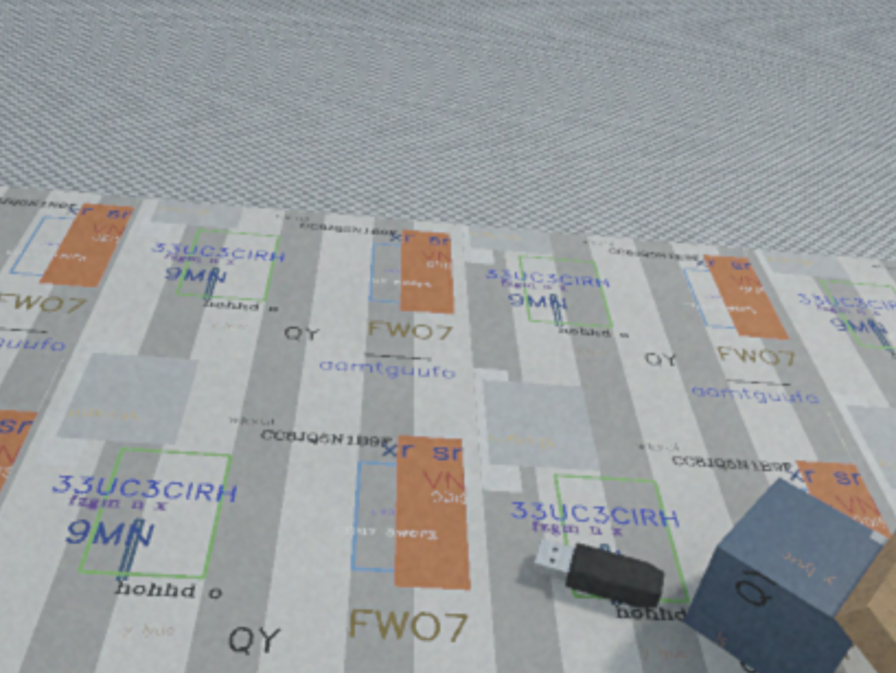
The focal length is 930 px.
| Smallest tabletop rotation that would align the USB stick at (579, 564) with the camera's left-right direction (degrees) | 16 |
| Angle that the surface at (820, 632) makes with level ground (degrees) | 90 |
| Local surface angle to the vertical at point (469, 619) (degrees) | 90 |
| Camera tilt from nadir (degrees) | 55 |
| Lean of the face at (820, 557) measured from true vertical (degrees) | 90 |
